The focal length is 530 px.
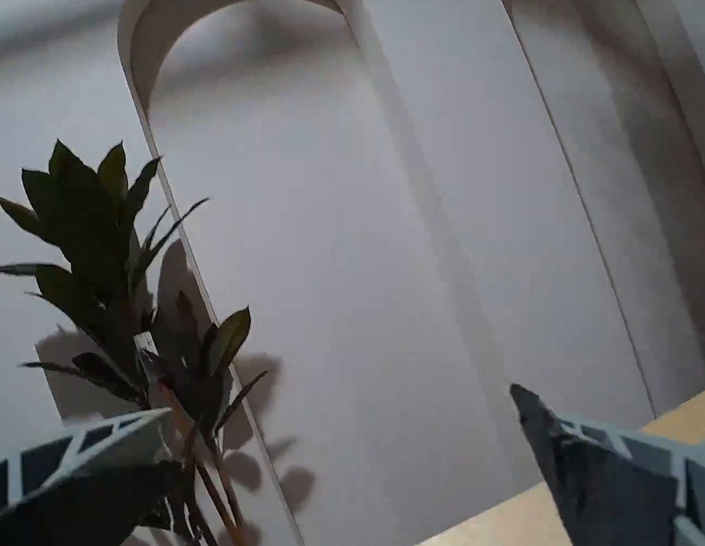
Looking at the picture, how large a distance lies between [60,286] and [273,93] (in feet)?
3.219

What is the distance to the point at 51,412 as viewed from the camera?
1.581 m

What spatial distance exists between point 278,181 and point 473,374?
0.964 metres

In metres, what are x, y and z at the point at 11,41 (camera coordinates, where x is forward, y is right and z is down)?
(1.454, -1.031, -0.700)

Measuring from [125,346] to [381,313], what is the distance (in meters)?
0.859

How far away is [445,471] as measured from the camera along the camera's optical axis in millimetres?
1833

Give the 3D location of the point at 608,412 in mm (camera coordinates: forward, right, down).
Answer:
(1770, 892, 487)

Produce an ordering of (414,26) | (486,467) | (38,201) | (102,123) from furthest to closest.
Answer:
(486,467) > (414,26) > (102,123) > (38,201)

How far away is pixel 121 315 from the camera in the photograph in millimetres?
1270

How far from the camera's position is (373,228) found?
1836mm

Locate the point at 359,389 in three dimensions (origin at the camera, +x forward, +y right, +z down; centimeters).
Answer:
(179.9, 2.5, 40.0)

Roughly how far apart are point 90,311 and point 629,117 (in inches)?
82.73

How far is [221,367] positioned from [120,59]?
969 mm

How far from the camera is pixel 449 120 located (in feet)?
5.632

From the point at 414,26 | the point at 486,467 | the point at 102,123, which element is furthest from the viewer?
the point at 486,467

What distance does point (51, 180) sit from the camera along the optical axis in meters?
1.143

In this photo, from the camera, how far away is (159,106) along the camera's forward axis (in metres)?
1.726

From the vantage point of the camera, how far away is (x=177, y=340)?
55.88 inches

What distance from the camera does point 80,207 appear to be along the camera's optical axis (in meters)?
1.186

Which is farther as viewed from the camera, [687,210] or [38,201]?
[687,210]

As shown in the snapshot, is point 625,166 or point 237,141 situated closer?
point 237,141

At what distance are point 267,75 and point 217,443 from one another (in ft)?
4.011

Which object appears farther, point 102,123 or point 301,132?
point 301,132
